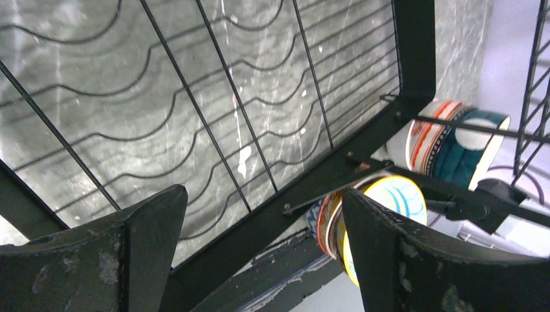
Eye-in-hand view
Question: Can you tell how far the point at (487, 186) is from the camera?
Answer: 43.6 cm.

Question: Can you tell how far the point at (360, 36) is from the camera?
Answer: 34.9 cm.

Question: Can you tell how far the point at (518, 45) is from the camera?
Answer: 57.8 cm.

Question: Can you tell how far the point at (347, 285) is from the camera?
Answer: 47.6 cm.

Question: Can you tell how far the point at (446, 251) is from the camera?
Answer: 6.7 cm.

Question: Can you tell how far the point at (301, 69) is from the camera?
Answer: 30.8 cm.

